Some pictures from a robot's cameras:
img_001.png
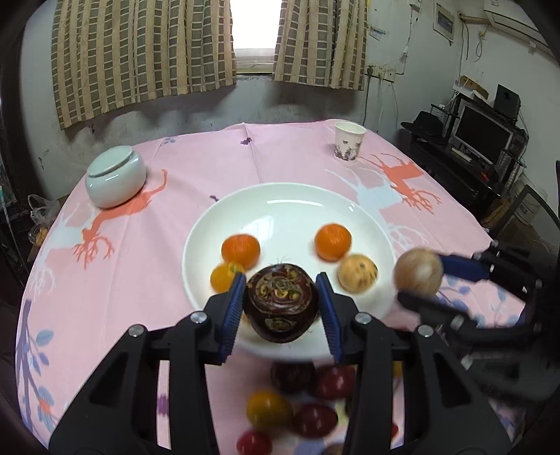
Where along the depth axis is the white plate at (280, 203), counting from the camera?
12.8 inches
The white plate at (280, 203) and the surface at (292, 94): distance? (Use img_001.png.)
34.1 inches
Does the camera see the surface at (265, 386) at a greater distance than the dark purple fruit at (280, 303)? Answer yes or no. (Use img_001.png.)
Yes
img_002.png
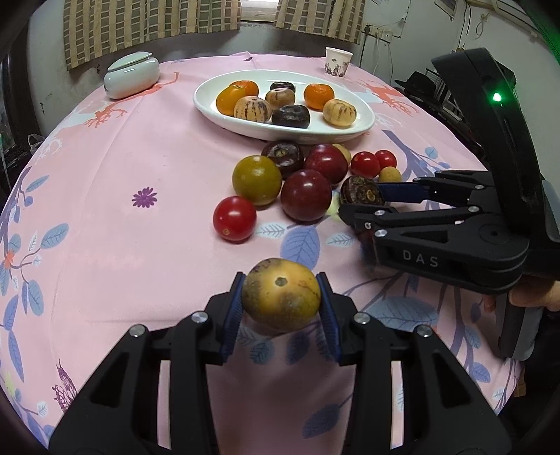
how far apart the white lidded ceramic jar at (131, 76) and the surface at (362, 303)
20.8 inches
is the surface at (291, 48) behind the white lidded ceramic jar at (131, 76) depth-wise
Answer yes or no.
Yes
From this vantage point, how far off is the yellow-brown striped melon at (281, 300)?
3.6 inches
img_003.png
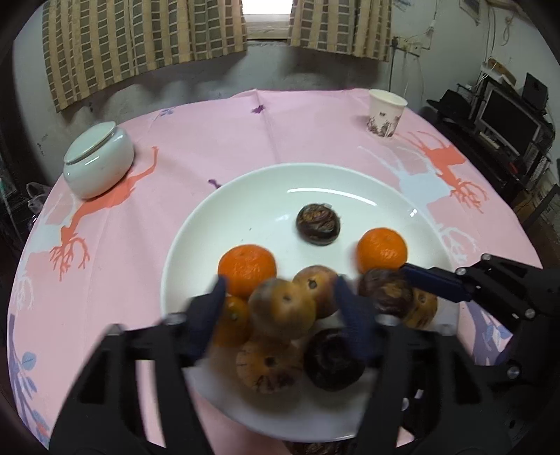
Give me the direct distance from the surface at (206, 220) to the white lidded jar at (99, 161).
8.4 inches
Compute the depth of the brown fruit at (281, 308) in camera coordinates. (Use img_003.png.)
4.1 inches
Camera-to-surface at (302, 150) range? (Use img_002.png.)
8.7 inches
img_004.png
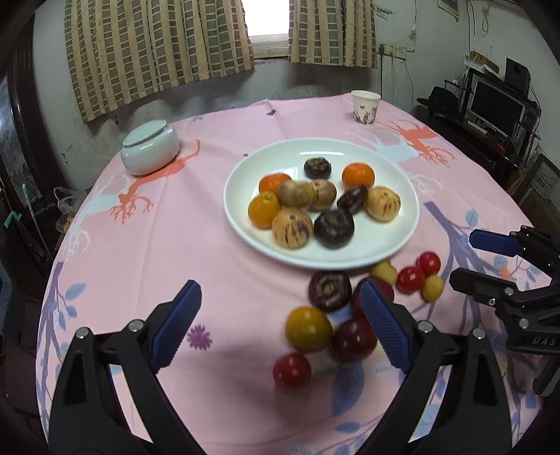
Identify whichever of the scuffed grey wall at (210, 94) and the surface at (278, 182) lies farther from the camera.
The scuffed grey wall at (210, 94)
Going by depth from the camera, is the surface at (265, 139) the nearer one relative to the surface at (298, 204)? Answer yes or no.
No
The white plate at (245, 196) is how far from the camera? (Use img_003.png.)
8.5 inches
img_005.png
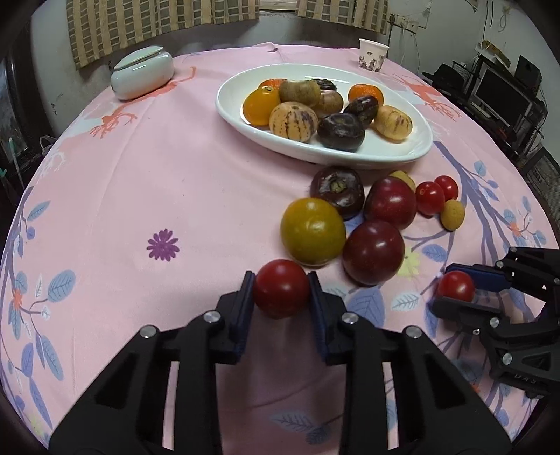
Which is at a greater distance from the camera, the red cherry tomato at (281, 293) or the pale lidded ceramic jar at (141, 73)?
The pale lidded ceramic jar
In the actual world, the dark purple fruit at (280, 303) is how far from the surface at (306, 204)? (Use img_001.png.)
9.5 inches
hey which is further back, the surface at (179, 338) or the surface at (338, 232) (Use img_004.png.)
The surface at (338, 232)
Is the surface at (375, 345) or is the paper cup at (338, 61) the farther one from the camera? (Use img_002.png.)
The paper cup at (338, 61)
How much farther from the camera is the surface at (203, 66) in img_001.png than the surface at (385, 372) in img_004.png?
20.4 inches
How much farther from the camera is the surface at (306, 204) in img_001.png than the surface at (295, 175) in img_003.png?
3.8 inches
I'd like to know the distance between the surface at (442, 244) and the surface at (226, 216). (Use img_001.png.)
14.1 inches
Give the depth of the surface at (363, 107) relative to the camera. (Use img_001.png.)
41.4 inches
